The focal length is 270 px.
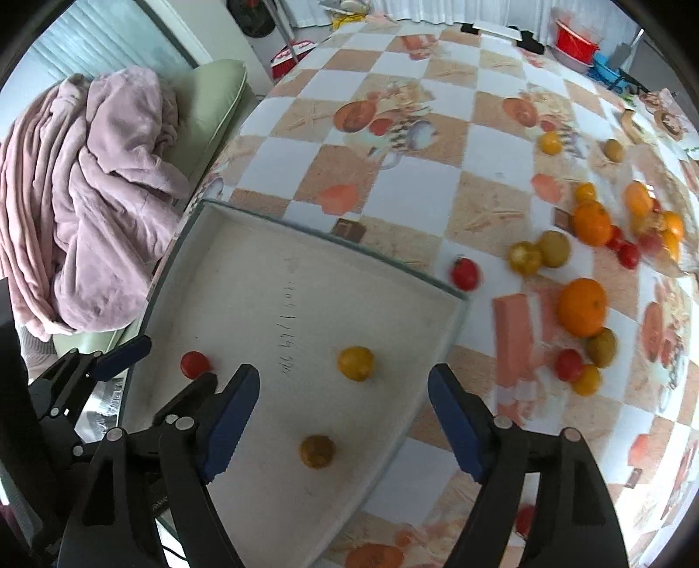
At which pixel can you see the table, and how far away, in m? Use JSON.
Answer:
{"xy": [415, 188], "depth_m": 0.186}

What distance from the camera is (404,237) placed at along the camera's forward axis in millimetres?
180

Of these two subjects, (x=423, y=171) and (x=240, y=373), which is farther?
(x=423, y=171)

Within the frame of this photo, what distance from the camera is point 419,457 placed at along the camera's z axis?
14.5cm

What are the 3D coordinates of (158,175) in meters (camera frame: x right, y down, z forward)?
(-0.332, -0.222, 0.365)

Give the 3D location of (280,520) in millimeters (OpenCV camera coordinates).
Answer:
(-48, 170, 150)

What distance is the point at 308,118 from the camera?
9.01 inches

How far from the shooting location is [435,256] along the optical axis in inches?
6.76

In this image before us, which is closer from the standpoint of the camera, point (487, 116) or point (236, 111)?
point (487, 116)

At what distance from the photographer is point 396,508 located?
0.138 metres

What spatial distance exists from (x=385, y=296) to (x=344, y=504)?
0.482 ft

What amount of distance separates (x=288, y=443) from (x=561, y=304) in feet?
0.670

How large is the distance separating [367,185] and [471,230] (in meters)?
0.086

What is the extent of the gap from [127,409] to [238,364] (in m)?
0.137

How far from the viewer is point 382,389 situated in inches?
6.19

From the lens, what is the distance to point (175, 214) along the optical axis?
412 millimetres

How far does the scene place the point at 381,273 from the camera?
0.162 metres

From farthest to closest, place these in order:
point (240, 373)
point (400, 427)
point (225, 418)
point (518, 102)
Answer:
point (518, 102) > point (400, 427) > point (240, 373) > point (225, 418)
